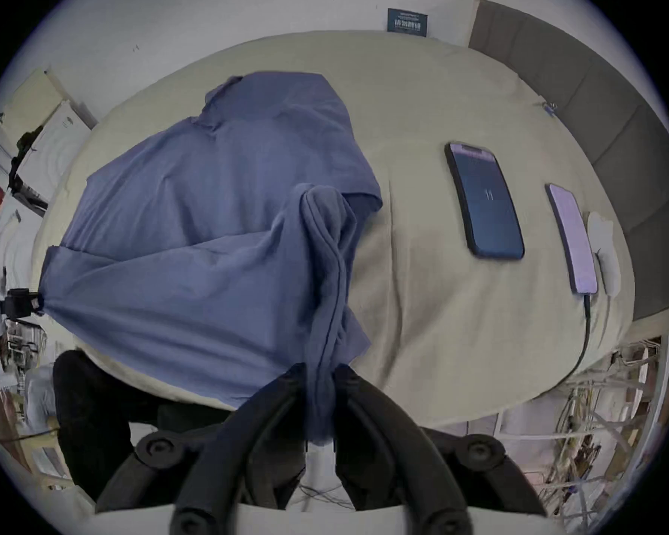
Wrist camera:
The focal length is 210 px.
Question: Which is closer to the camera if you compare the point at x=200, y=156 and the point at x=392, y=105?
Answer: The point at x=200, y=156, it seems.

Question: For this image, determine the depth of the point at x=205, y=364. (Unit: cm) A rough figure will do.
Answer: Somewhere near 15 centimeters.

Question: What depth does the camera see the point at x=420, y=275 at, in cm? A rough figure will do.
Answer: Maybe 17 centimeters.

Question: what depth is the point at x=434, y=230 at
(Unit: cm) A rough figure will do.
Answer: I'd say 19 centimeters.

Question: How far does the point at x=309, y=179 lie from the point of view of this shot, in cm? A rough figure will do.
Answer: Looks like 18 centimeters.

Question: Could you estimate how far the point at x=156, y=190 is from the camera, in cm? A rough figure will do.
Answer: 19 centimeters.

